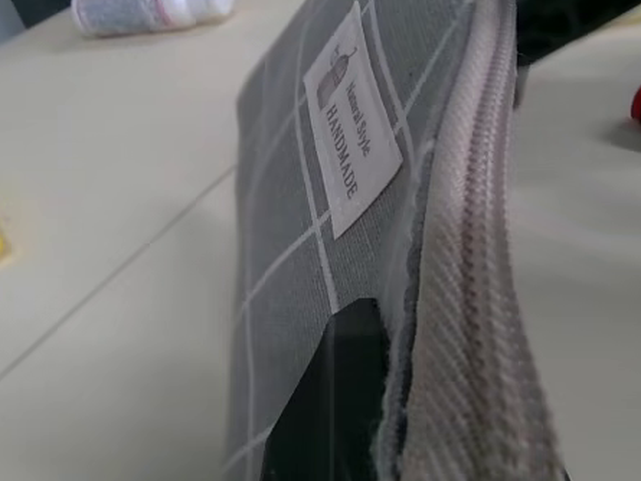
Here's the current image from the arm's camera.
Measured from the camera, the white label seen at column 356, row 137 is 122 mm away.
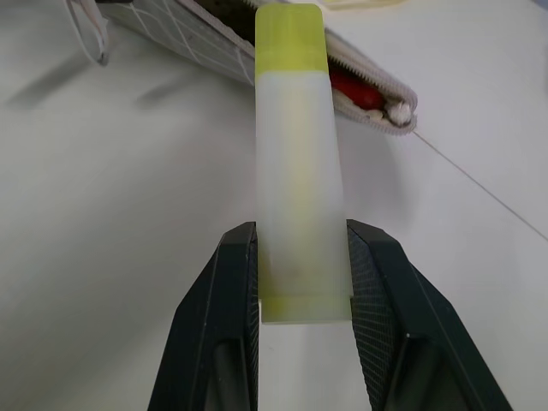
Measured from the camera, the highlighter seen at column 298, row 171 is 93 mm away.
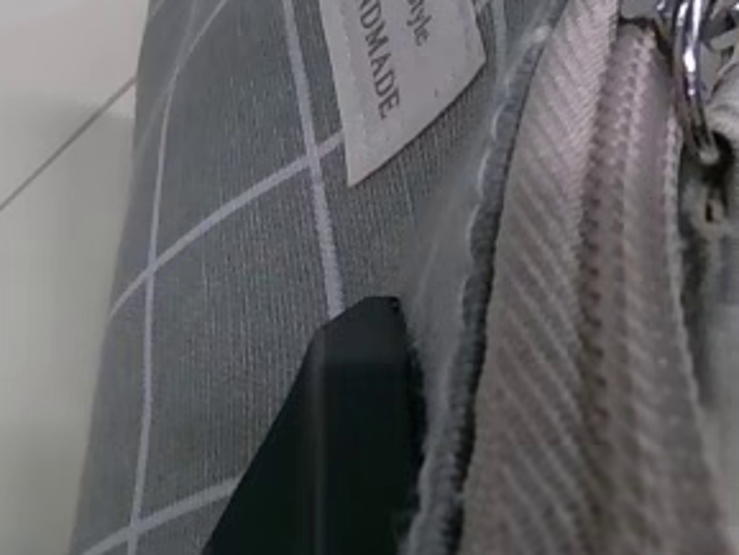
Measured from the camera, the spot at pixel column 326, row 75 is 129 mm away.
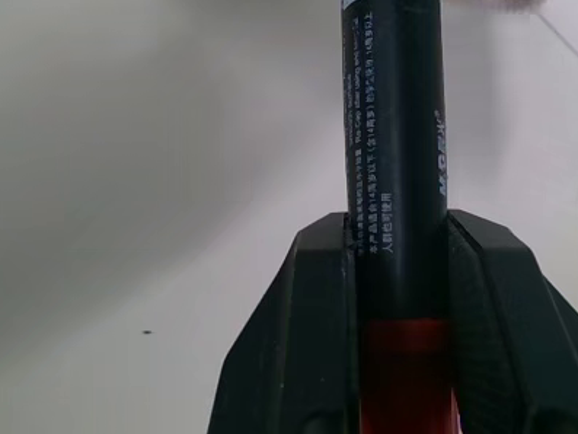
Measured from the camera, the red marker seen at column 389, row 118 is 91 mm away.
